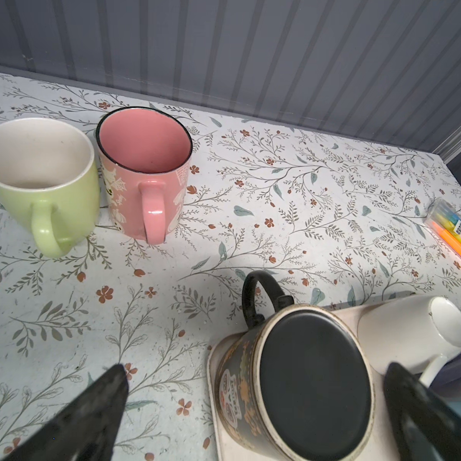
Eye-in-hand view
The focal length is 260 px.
To back off from the white mug located at 415,332, should the gripper head right or left in the camera's view?

left

If the gripper moved sideways into the pink mug located at 143,141, which side of the gripper, left or right, would trail behind the contact, as the camera sees it?

right

If an outpainting tool extended the scene outward past the white mug located at 415,332, away from the handle located at 151,189, which border would grow, right or left?

right

If a bug swapped left and right in a detector, which object would it wrongly call the right one, the green mug located at 33,156 or the pink mug located at 143,141?

the green mug

A robot computes the horizontal offset from the handle located at 151,189 to the green mug located at 33,156 in image pixels, with x increasing rightward. Is that offset negative or positive?

negative

